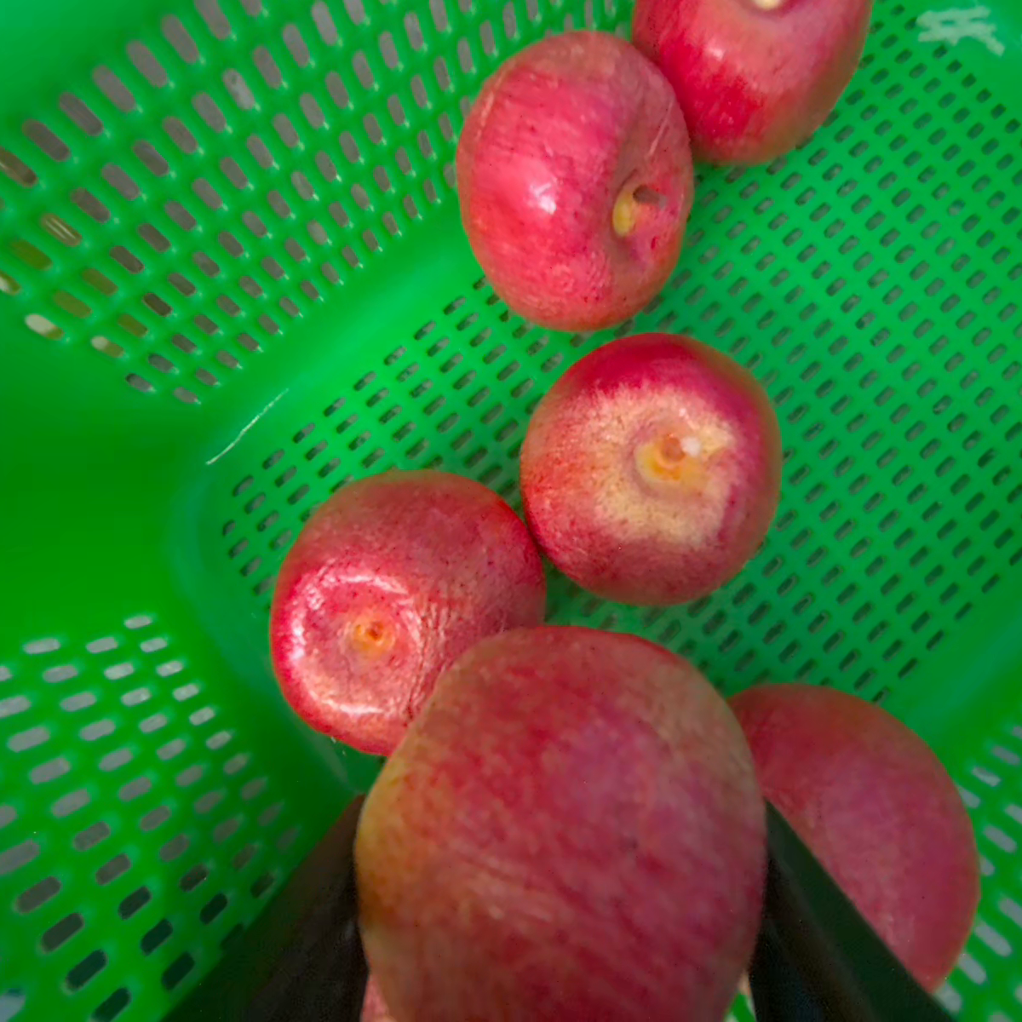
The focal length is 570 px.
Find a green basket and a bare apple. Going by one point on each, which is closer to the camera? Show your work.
Green basket: pixel (997, 442), depth: about 17.5 cm
Bare apple: pixel (559, 744), depth: about 6.7 cm
Depths: 6.7 < 17.5
Answer: bare apple
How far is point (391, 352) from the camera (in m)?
0.18
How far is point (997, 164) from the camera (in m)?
0.19
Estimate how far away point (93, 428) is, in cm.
14.3
